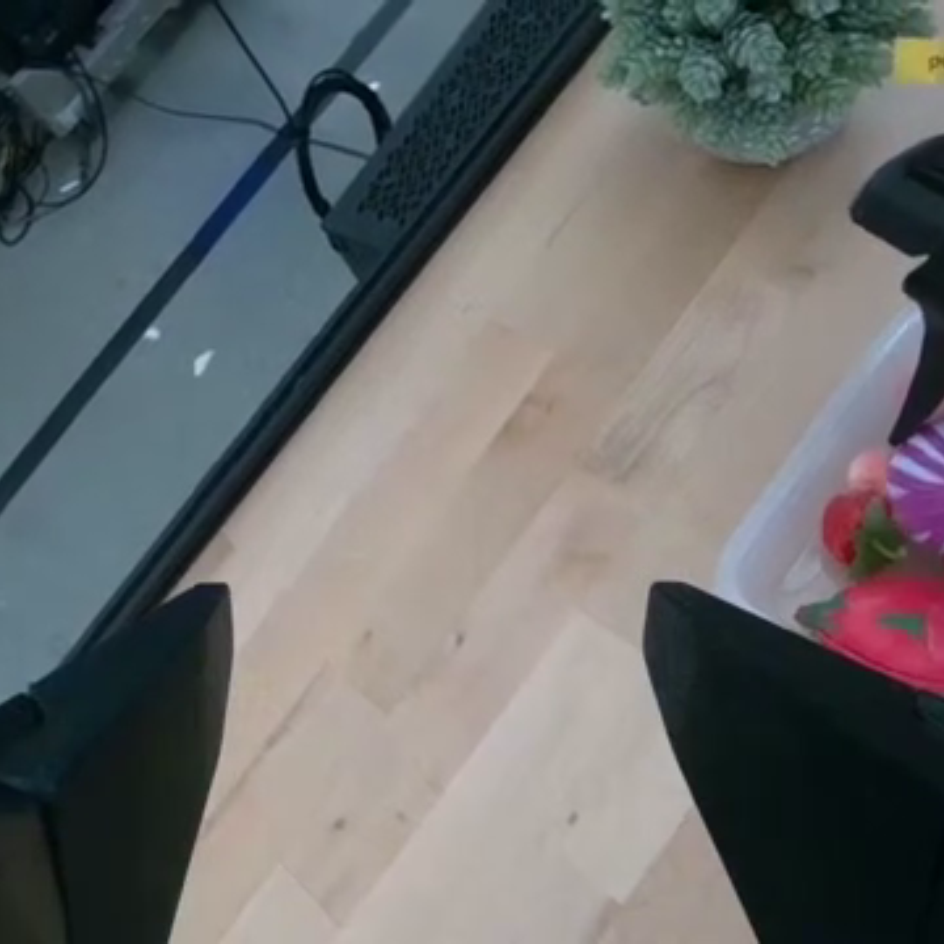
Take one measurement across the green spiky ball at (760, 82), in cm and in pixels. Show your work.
Actual size ≈ 12.6 cm
Endpoints: (607, 82), (879, 82)
Size in pixels = 879 - 607 = 272 px
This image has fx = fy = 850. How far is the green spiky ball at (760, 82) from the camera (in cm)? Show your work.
Distance = focal length × actual size / size in pixels = 850 × 12.6 / 272 = 39.4 cm
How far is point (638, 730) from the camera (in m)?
0.394
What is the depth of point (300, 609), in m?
0.483
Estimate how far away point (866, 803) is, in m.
0.067
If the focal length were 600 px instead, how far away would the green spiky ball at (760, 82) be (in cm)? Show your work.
Distance = focal length × actual size / size in pixels = 600 × 12.6 / 272 = 27.8 cm
